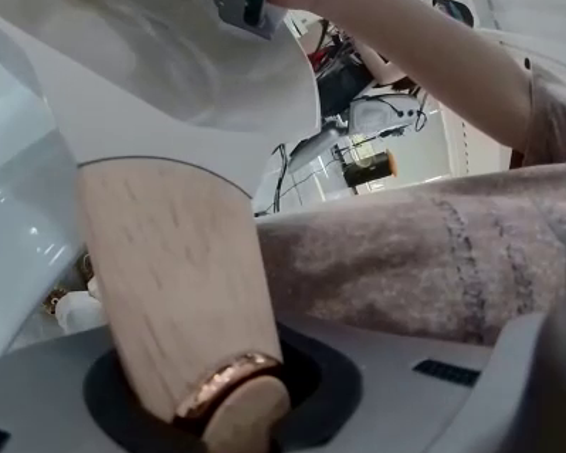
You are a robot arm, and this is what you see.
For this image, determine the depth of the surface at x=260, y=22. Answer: 0.148 m
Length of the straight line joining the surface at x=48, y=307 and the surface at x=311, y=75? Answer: 0.941 m
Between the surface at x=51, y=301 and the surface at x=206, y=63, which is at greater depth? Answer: The surface at x=51, y=301
